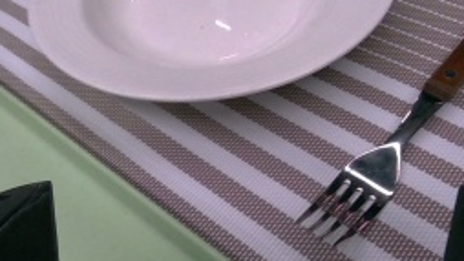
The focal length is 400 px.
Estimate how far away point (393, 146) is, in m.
0.188
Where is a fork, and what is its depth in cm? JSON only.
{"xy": [357, 196], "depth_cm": 17.9}
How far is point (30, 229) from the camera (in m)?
0.076
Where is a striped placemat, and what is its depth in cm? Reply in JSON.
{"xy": [231, 159], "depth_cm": 19.8}
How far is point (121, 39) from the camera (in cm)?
23.8
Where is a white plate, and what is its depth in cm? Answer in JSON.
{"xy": [174, 22], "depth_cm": 25.0}
